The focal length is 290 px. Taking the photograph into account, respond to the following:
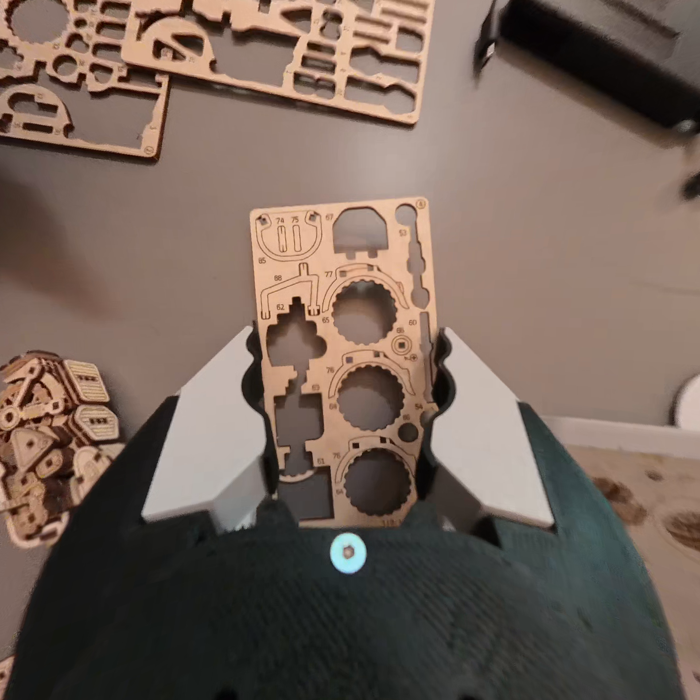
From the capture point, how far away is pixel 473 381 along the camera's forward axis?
9.4 cm

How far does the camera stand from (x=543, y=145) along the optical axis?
179 mm

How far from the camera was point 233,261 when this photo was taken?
0.162 meters

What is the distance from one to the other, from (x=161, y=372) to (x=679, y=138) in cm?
34.1

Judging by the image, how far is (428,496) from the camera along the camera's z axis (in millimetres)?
76

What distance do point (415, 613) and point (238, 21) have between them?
26.3cm

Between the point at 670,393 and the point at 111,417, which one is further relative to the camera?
the point at 670,393

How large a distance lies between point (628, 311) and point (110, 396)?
296 millimetres

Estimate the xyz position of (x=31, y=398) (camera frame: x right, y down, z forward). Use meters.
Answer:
(-0.148, 0.023, 0.137)

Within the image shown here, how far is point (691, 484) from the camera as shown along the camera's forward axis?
103mm

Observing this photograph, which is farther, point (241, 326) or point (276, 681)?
point (241, 326)

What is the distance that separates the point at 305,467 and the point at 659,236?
25.2 centimetres

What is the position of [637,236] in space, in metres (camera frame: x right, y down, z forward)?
(0.175, -0.069, 0.179)

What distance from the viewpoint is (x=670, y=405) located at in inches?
6.82

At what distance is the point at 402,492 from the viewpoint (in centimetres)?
15.8

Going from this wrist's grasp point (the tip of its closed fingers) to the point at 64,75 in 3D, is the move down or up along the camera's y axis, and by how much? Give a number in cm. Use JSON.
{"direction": "up", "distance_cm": 13.6}

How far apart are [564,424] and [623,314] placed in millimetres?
87

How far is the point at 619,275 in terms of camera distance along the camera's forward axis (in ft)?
0.580

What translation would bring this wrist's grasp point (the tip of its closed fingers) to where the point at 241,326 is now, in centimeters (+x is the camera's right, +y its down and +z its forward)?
(-5.9, 0.1, 0.8)

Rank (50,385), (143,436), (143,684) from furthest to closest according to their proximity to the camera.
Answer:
(50,385) → (143,436) → (143,684)

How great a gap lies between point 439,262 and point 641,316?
0.416 feet

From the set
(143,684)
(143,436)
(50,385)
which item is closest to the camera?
(143,684)

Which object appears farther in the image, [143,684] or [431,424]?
[431,424]

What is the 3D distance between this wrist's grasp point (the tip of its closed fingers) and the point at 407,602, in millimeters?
121

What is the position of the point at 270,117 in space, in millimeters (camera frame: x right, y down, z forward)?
(-45, -133, 169)

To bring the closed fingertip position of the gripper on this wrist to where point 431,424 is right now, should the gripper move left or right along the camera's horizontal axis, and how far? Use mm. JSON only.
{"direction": "right", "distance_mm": 22}

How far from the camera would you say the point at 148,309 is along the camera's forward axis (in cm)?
15.7
